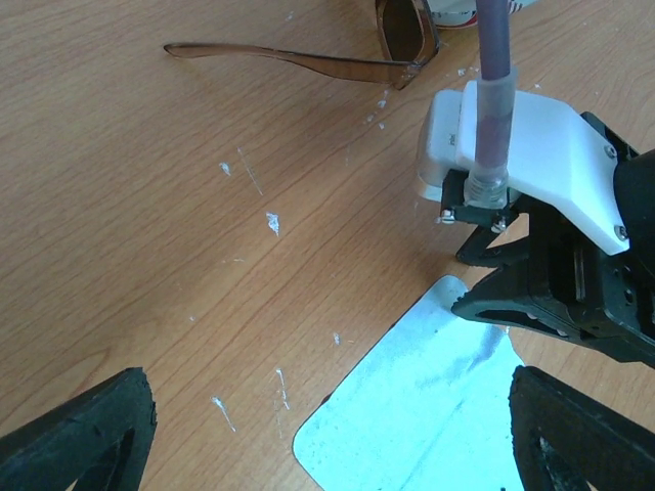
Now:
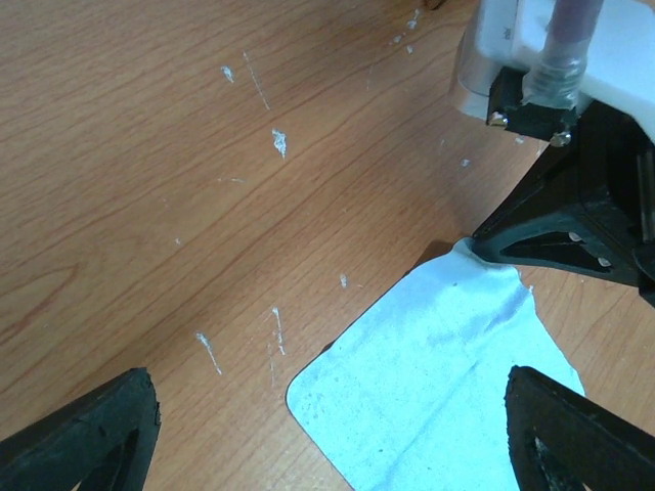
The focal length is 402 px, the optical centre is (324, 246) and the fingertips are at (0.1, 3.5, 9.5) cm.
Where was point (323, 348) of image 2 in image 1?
[323, 400]
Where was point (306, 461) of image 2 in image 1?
out of view
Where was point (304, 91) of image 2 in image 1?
[291, 175]
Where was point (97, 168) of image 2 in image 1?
[122, 262]
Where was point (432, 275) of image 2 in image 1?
[415, 325]
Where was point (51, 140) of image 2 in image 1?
[83, 244]
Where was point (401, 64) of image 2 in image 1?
[375, 140]
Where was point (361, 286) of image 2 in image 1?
[352, 342]
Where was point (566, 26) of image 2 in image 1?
[486, 153]
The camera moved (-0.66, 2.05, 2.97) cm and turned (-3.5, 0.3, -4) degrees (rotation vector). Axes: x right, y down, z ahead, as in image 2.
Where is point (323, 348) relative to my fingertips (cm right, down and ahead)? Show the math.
Same point in image 1: (323, 400)
Lens distortion: small
Corrected for the turn = (323, 400) rotated by (3.5, -0.3, 4) degrees = (311, 372)
Shift in y = 372 - 348 = 24 px
Pixels from centre = 372 - 246 = 126 px
Depth = (focal length * move down - pixels from centre * move ahead) / shift = (402 * 2.05 - 126 * 2.97) / 24 = (824.1 - 374.22) / 24 = 449.88 / 24 = 18.7 cm
Right of the camera = (x - centre x) * depth / focal length = (323 - 324) * 18.7 / 402 = 0.0 cm
Down from the camera = (y - centre y) * depth / focal length = (348 - 246) * 18.7 / 402 = 4.7 cm
From the fingertips = (right, down, depth) - fingertips = (0.0, 4.7, 18.7) - (0.1, 3.5, 9.5) = (-0.1, 1.2, 9.2) cm
Would closing now pinch that exact spot? no
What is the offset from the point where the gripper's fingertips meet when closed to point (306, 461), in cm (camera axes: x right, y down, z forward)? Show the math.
Same point in image 1: out of view, so can't triangulate
Depth by eye ~ 16.9 cm
Right of the camera = (x - centre x) * depth / focal length = (306 - 324) * 16.9 / 402 = -0.8 cm
Down from the camera = (y - centre y) * depth / focal length = (461 - 246) * 16.9 / 402 = 9.0 cm
From the fingertips = (right, down, depth) - fingertips = (-0.8, 9.0, 16.9) - (0.1, 3.5, 9.5) = (-0.9, 5.5, 7.4) cm
Would closing now pinch that exact spot? no
